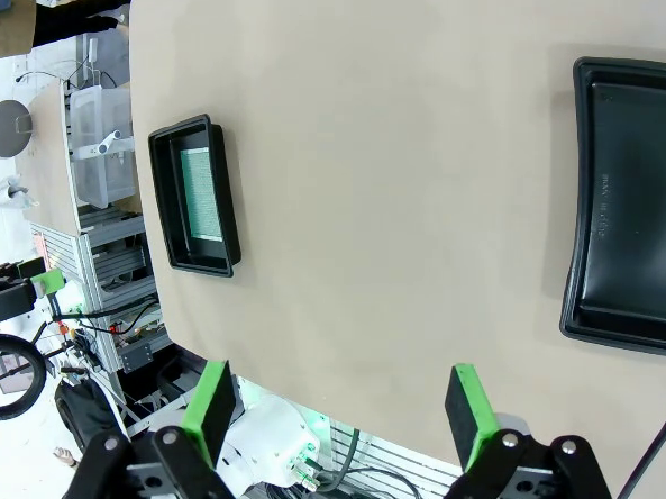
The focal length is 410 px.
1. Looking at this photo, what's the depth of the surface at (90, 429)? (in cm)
I'd estimate 136.2 centimetres.
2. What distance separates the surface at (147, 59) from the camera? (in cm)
Maybe 50.5 centimetres.
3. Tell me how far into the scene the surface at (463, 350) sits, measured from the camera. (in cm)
It's roughly 33.8 centimetres from the lens.
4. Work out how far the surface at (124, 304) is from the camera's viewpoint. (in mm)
Roughly 1524 millimetres from the viewpoint.
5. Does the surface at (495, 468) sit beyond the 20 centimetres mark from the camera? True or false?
False.
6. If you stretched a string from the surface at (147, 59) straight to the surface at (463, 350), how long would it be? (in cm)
My estimate is 56.3 centimetres.
